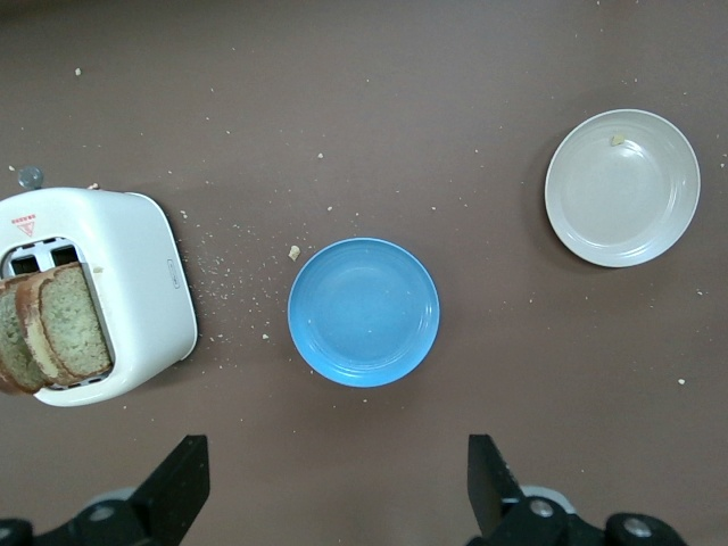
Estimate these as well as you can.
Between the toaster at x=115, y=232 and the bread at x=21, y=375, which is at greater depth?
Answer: the toaster
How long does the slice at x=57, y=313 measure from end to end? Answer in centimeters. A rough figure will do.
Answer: 10 cm
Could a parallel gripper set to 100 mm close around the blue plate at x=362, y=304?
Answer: no
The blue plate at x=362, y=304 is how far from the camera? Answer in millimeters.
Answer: 590 mm
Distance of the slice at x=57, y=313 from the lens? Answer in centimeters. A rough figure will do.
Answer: 39 cm
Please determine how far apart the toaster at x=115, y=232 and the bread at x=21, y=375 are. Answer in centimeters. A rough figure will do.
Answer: 16 cm
